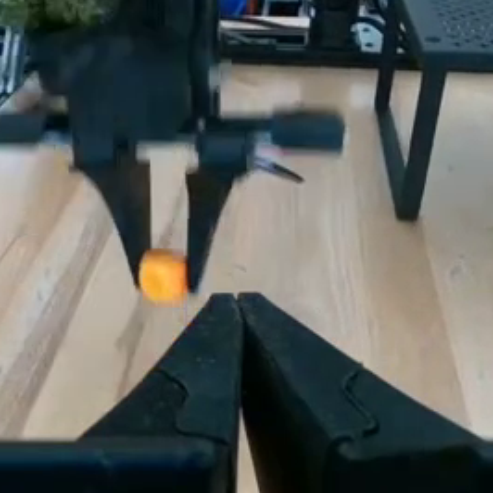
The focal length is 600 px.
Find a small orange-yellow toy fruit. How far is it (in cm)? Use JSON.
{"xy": [162, 265], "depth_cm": 32.1}
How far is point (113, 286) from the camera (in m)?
0.41
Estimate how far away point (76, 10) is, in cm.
57.3
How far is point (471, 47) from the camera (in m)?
0.39
